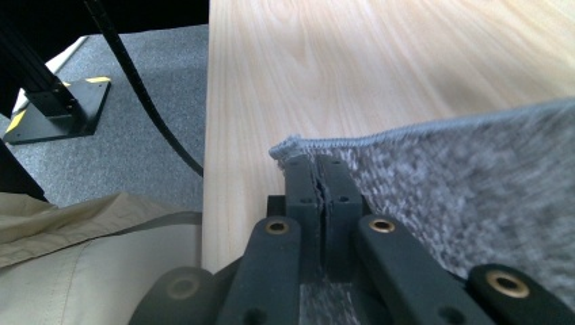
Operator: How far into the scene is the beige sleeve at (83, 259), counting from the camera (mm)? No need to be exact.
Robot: The beige sleeve at (83, 259) lies at roughly 202 mm from the camera.
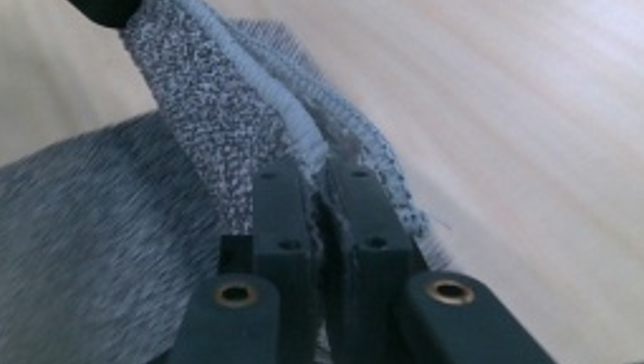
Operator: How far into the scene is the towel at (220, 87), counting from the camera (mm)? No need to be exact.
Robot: The towel at (220, 87) lies at roughly 149 mm from the camera.
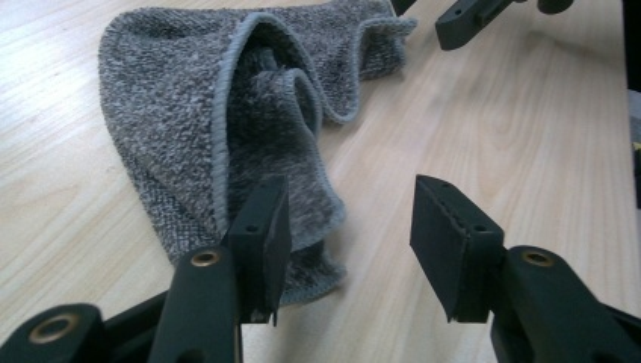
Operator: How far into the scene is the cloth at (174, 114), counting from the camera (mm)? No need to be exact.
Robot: The cloth at (174, 114) lies at roughly 115 mm from the camera.
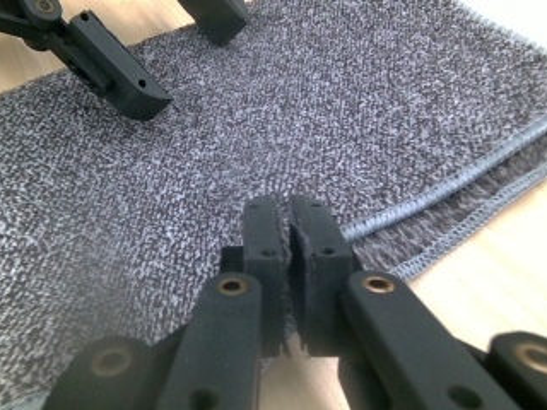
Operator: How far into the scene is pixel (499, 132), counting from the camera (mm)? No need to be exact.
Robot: Pixel (499, 132) lies at roughly 134 mm from the camera.
